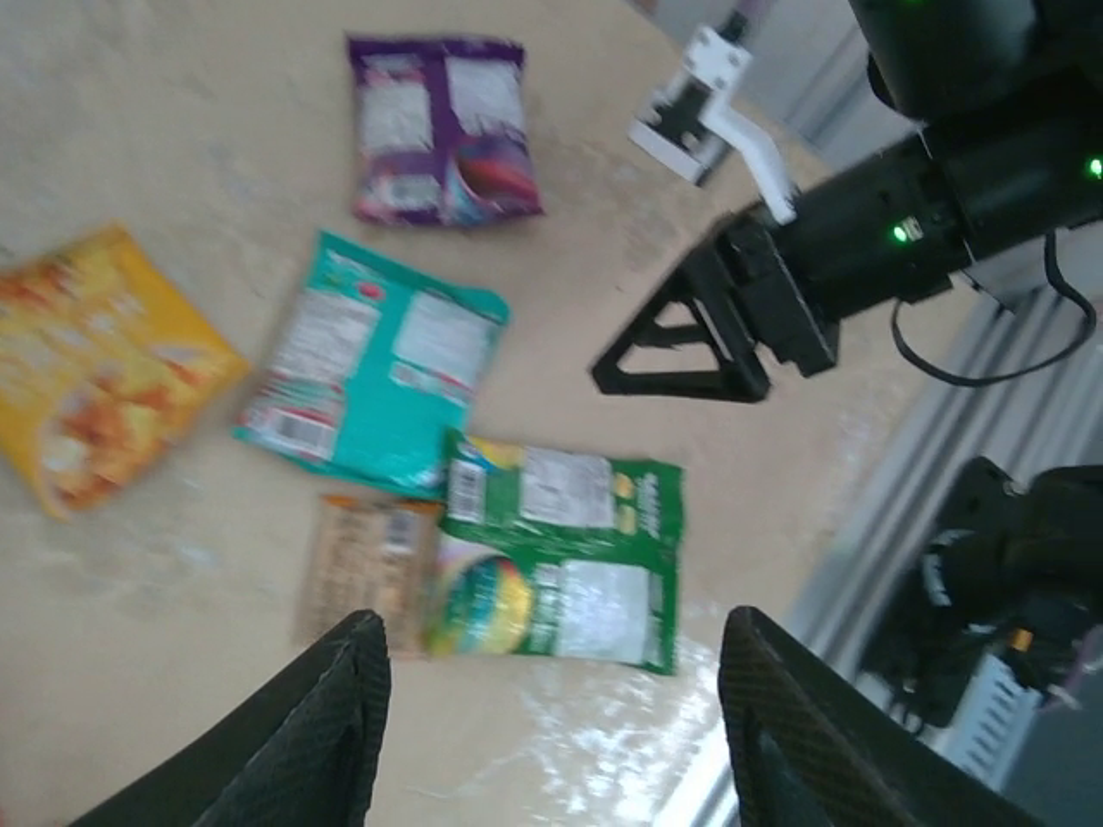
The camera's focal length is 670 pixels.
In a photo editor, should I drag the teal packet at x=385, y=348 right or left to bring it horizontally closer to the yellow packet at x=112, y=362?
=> Left.
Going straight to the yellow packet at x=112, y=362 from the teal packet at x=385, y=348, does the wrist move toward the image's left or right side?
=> Left.
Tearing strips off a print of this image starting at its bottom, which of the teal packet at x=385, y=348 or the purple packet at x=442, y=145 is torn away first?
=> The teal packet.
